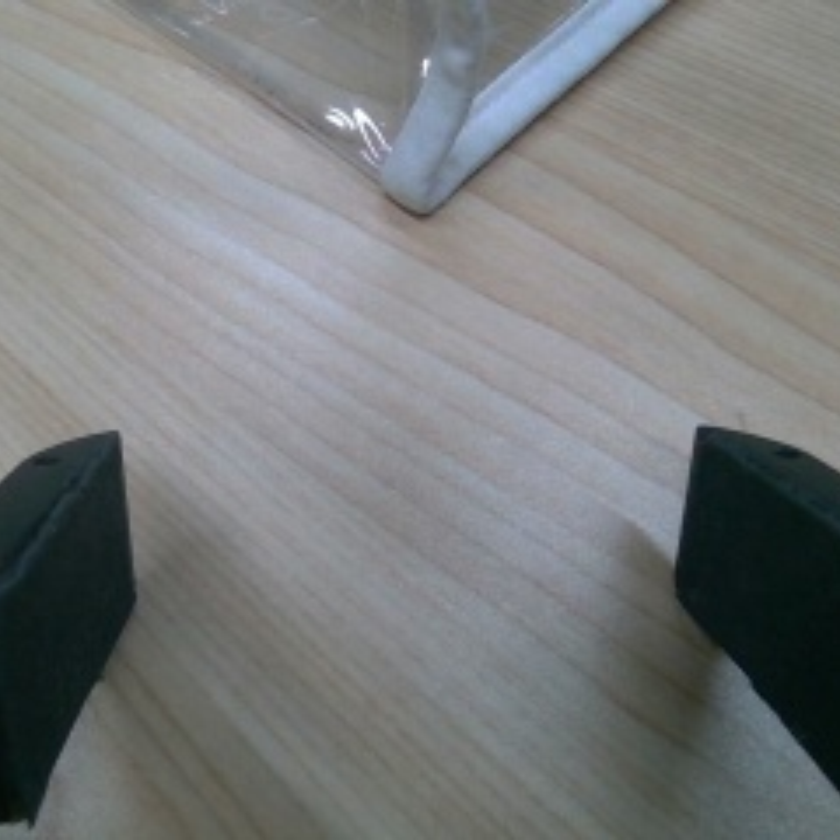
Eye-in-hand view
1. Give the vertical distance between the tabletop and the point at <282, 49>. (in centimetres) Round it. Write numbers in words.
Zero centimetres.
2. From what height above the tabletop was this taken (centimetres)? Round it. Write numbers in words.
Ten centimetres.
